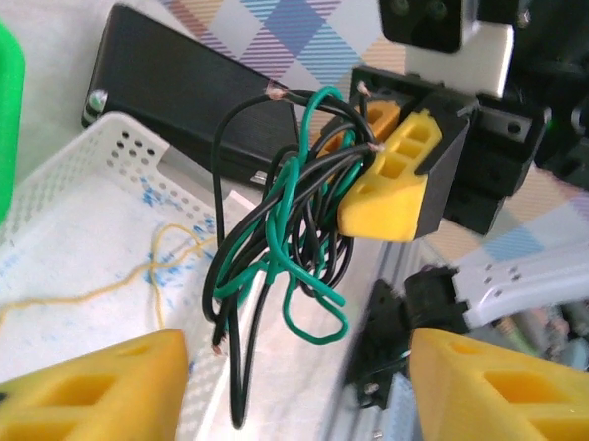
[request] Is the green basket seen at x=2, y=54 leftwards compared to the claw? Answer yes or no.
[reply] Yes
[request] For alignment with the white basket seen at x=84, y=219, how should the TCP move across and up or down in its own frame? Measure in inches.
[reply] Move the gripper 8.4 inches left and 4.6 inches down.
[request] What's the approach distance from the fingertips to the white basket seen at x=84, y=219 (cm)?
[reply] 28.2 centimetres more.
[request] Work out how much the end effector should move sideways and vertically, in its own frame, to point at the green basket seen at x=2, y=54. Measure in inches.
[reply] Shift 10.0 inches left and 1.6 inches up.
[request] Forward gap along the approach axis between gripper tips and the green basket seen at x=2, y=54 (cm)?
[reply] 29.2 centimetres.
